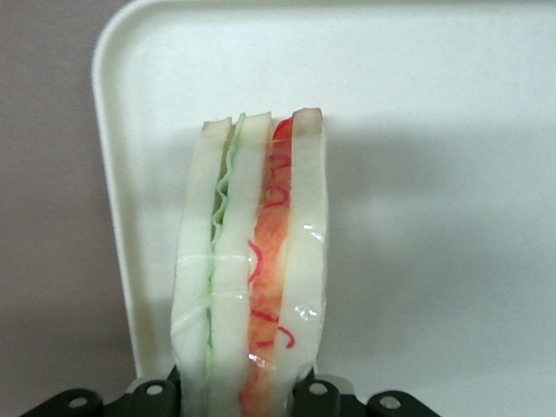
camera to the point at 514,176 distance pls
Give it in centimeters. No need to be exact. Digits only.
19
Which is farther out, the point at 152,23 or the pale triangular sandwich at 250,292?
point at 152,23
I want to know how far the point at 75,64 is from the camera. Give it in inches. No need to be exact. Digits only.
7
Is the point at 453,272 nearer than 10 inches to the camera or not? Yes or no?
yes
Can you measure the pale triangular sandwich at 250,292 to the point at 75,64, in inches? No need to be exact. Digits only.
5
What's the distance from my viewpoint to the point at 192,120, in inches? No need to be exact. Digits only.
7
